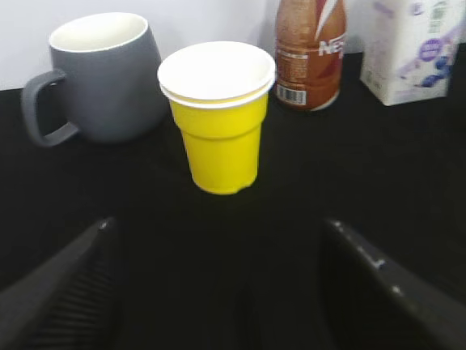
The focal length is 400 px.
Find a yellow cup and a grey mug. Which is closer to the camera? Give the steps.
Yellow cup: at (222, 123), depth ≈ 22.7 cm
Grey mug: at (103, 74), depth ≈ 28.5 cm
Comparison: 22.7 < 28.5
Closer: yellow cup
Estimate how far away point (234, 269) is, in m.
0.22
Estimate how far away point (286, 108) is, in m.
0.34
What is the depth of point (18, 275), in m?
0.23
